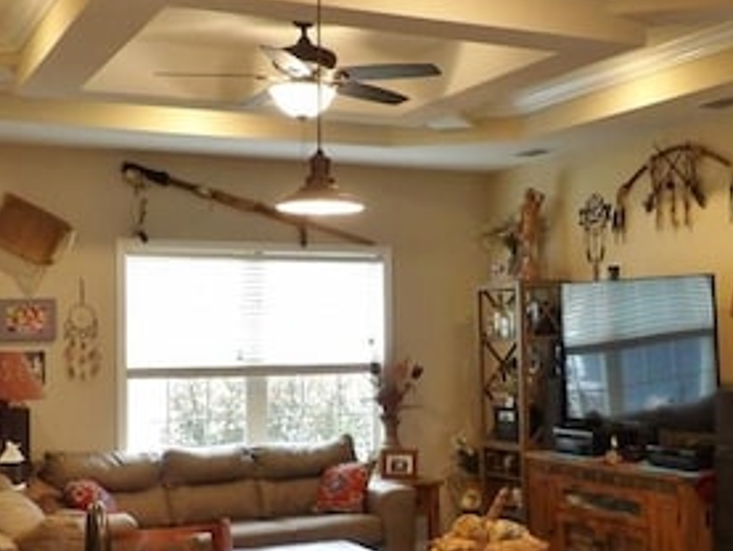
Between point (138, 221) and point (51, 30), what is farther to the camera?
point (138, 221)

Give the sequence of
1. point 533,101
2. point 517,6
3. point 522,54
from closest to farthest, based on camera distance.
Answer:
point 517,6, point 522,54, point 533,101

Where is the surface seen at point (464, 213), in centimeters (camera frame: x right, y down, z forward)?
(70, -44, 818)

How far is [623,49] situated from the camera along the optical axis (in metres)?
4.64

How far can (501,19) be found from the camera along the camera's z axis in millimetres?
4327

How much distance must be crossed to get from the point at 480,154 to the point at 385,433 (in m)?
1.95

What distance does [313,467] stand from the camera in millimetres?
7128

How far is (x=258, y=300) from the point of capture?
25.0 feet

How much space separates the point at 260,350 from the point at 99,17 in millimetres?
3692

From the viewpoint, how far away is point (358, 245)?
783cm

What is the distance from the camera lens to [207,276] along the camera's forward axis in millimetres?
7497

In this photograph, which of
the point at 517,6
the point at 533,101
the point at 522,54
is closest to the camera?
the point at 517,6

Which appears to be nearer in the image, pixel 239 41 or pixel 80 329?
pixel 239 41

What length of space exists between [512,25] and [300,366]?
378 centimetres

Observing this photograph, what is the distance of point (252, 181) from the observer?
7571 millimetres

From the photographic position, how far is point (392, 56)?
5.88 m

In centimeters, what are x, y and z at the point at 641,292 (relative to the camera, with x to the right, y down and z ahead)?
(149, 9, 617)

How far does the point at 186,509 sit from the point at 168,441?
0.70 meters

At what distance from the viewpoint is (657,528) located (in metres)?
5.67

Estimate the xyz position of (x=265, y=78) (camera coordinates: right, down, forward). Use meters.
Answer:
(-0.49, -0.97, 5.84)

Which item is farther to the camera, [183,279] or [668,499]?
[183,279]

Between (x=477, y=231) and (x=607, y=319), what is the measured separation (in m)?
1.90

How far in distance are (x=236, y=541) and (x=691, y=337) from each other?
8.69 feet
